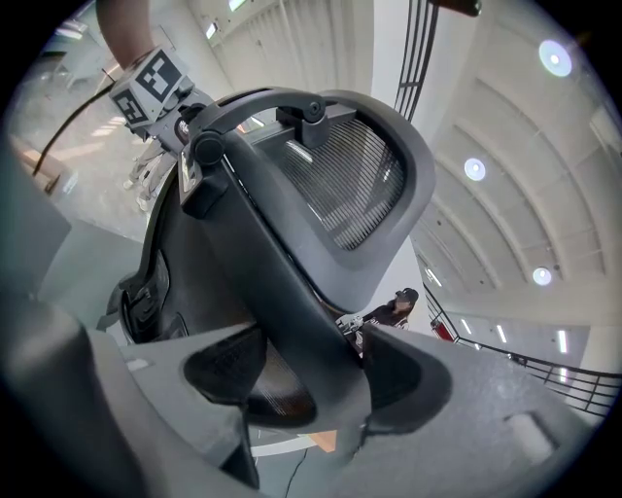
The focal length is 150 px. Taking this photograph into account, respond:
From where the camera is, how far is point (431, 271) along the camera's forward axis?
589.2 cm

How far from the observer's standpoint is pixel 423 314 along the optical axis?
2576 millimetres

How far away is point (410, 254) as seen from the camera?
2.984m

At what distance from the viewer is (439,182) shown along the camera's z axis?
3576 millimetres

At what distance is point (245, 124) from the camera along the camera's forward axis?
4031 mm

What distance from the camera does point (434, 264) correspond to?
5522 millimetres

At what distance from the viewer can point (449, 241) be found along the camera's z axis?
171.47 inches

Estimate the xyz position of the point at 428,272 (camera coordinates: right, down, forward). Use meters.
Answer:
(5.594, 1.217, 6.002)

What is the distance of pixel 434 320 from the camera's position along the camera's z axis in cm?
381.9

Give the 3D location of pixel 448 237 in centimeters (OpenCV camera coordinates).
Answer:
(507.4, -37.4, 432.3)

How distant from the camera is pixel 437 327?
3.644 meters
